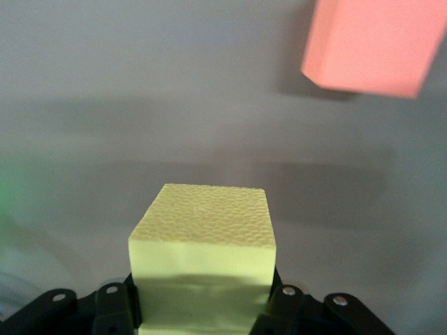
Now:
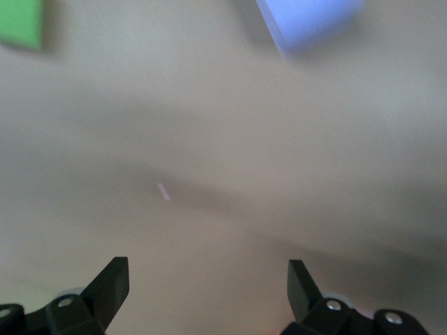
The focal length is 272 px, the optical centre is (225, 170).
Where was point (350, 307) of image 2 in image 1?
on the gripper
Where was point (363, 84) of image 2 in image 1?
out of view
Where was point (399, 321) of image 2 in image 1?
on the gripper
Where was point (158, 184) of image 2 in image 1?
out of view
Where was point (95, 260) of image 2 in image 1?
out of view
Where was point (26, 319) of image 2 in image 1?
on the gripper
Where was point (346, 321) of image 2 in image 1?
on the gripper
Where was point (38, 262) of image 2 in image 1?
out of view
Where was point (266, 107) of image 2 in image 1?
out of view
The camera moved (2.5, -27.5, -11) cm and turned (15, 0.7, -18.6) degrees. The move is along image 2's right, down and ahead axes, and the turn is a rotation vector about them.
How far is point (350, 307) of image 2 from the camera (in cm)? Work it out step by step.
Match in image 1: it moves with the camera, so can't triangulate
Depth by eye ~ 10.5 cm
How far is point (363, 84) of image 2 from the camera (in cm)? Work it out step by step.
Match in image 1: out of view, so can't triangulate
Depth by eye ~ 25.0 cm
